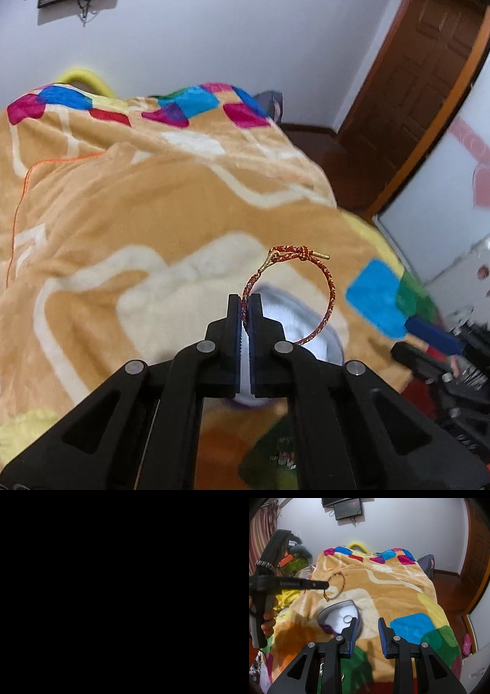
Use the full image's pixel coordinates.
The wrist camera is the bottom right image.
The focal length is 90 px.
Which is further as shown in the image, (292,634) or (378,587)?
(378,587)

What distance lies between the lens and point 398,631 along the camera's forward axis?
177 millimetres

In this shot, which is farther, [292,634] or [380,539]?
[380,539]

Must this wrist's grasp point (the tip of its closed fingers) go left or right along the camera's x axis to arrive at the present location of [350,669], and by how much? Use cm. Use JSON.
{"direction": "left", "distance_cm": 2.9}

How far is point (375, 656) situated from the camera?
0.139 meters

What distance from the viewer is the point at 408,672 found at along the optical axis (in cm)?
4.1

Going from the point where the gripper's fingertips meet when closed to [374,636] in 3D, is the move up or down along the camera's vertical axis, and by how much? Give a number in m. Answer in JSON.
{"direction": "down", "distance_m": 0.041}

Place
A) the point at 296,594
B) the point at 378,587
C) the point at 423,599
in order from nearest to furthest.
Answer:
the point at 423,599
the point at 378,587
the point at 296,594

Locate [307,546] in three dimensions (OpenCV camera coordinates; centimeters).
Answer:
(-111.7, -95.5, 130.2)

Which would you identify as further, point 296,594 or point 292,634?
point 296,594

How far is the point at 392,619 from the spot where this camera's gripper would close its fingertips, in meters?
0.094

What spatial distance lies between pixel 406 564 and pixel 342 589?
466 millimetres

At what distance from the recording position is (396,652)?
2.53 inches

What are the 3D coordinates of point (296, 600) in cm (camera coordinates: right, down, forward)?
(-31.3, 1.0, 33.4)

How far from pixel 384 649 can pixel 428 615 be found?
0.182 meters

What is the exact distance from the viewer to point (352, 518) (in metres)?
0.960

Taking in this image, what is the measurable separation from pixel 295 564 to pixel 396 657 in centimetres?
179.9

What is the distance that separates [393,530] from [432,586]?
110.5 centimetres

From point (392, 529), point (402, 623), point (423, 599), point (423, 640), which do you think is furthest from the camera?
point (392, 529)

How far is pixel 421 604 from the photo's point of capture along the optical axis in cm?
21.5

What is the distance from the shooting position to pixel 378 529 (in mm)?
1059

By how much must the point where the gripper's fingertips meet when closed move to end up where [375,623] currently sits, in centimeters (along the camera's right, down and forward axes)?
(1.9, 2.2, 7.2)

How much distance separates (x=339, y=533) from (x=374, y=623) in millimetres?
1470

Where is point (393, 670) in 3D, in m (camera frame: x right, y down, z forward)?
(0.043, 0.117, 0.110)

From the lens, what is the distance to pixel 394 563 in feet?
1.928

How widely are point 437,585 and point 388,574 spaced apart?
50.45 inches

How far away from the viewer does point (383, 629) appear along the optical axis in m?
0.093
